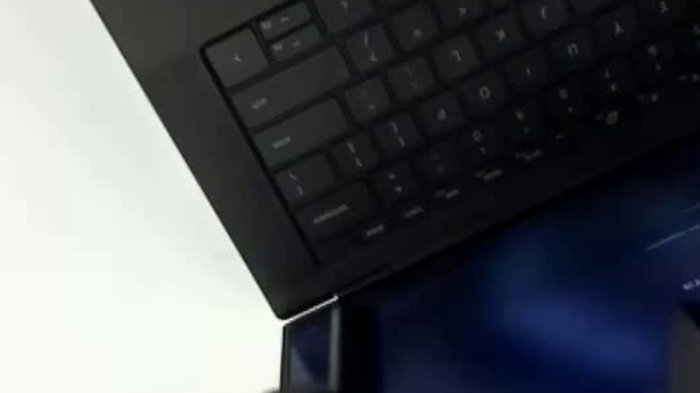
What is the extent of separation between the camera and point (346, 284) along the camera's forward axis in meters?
0.397

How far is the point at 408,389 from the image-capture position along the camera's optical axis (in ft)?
0.994

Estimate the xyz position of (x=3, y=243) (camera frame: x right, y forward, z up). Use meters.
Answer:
(-0.137, 0.386, -0.019)

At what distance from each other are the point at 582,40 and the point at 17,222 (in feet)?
0.750

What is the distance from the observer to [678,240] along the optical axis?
0.314 m

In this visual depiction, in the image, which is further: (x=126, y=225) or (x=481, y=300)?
(x=126, y=225)

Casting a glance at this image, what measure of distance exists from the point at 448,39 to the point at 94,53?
13.1 centimetres

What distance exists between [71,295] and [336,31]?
0.498 ft

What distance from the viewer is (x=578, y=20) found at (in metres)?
0.371

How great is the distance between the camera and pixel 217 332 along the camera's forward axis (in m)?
0.405

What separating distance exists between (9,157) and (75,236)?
0.039m

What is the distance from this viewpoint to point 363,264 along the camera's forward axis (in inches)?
15.55

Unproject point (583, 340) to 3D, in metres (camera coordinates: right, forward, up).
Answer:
(0.068, 0.283, -0.042)

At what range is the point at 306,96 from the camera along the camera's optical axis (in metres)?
0.371

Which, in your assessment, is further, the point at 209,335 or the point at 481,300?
the point at 209,335

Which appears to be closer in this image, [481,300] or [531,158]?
[481,300]

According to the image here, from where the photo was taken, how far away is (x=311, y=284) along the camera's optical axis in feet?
1.300

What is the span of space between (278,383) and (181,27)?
149mm

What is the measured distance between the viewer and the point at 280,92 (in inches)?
14.57

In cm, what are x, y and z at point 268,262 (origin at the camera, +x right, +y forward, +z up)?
(-3.3, 39.2, -2.7)

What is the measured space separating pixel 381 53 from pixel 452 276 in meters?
0.089
